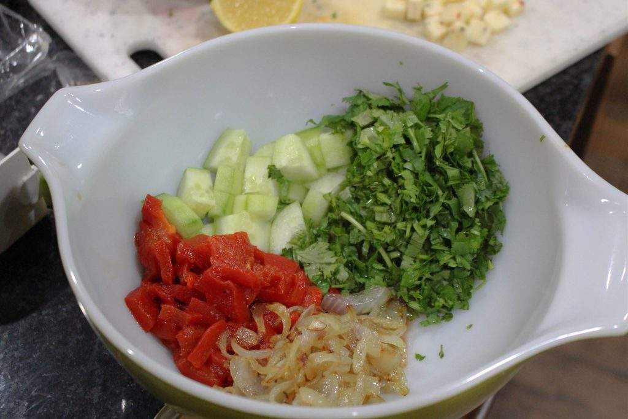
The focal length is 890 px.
Is the point at <208, 132> nearer to the camera than the chopped tomato at pixel <210, 293>, or the other way round? Use a full sentence.
=> Comparing the chopped tomato at pixel <210, 293> and the point at <208, 132>, the smaller distance from the camera belongs to the chopped tomato at pixel <210, 293>.
The green leafy pile at pixel <410, 203> — depth? Use a full sentence.
=> Along the camera's viewing axis, the green leafy pile at pixel <410, 203> is 0.440 m out.
Of the point at <234, 171> and the bowl handle at pixel <73, 133>, which has the smaller depth? Use a full sentence.
=> Comparing the point at <234, 171> and the bowl handle at pixel <73, 133>, the smaller distance from the camera belongs to the bowl handle at pixel <73, 133>.
What's the distance to the point at <79, 129> from the camera position? Use a full sentence.
=> The point at <79, 129> appears at a camera distance of 0.402 m.
Can you tell how far the point at <138, 324> is from the camera? Use a full sentence.
=> The camera is separated from the point at <138, 324> by 0.396 m.
How much distance lies between the chopped tomato at pixel <210, 293> and the bowl handle at pixel <73, 133>, point to point? Use a full sentence.
=> The real-world distance between the chopped tomato at pixel <210, 293> and the bowl handle at pixel <73, 133> is approximately 0.095 m.
The point at <234, 171> from the green leafy pile at pixel <410, 203>, distance? Use a full sentence.
=> The estimated distance from the green leafy pile at pixel <410, 203> to the point at <234, 171> is 0.092 m.
